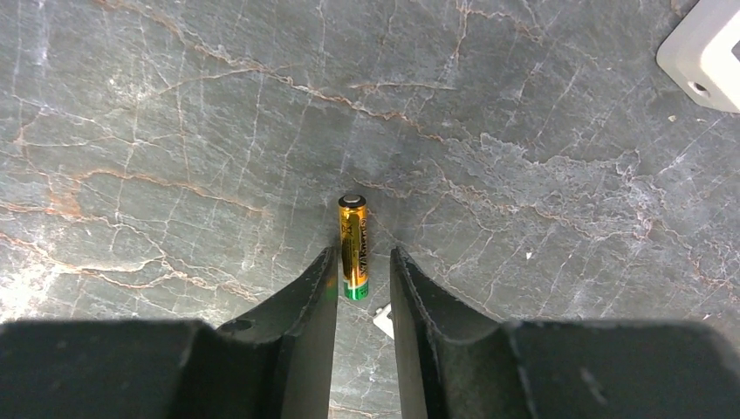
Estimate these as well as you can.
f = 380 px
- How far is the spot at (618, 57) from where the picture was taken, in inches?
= 5.2
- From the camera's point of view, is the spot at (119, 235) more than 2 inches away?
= yes
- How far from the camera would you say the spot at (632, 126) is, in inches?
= 5.7
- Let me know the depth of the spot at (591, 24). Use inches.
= 5.0
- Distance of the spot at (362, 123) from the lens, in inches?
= 5.2
